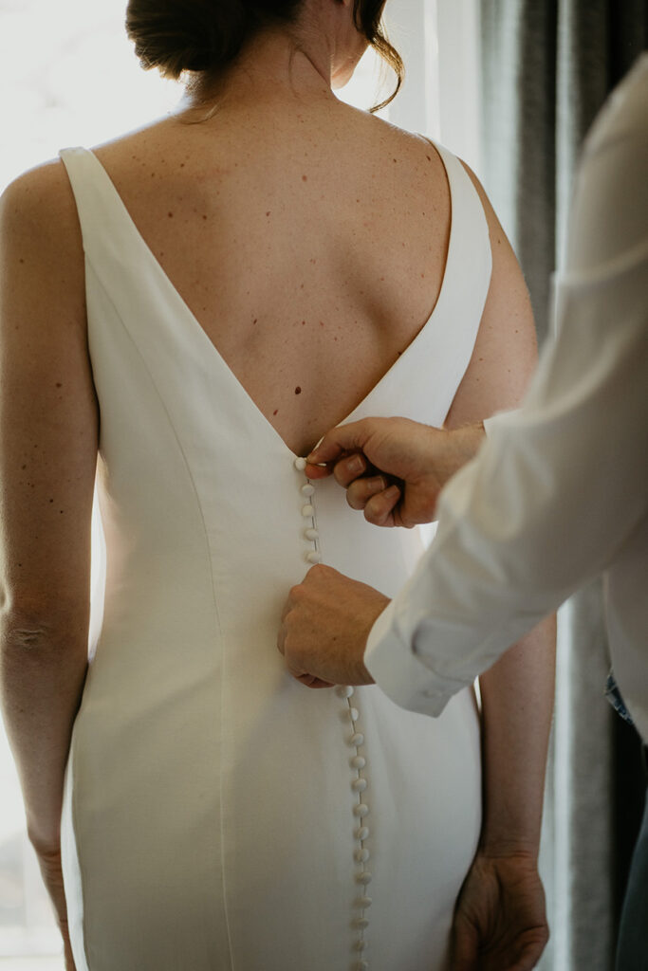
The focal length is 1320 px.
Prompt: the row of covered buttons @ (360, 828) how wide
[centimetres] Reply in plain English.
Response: The true width of the row of covered buttons @ (360, 828) is 1.0 cm.

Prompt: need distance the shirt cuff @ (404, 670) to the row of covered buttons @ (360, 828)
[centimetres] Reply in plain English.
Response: Going straight from the shirt cuff @ (404, 670) to the row of covered buttons @ (360, 828) covers 25.9 cm.

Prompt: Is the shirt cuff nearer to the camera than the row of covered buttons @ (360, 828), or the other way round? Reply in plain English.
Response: Of the row of covered buttons @ (360, 828) and the shirt cuff, nearest the camera position is the shirt cuff.

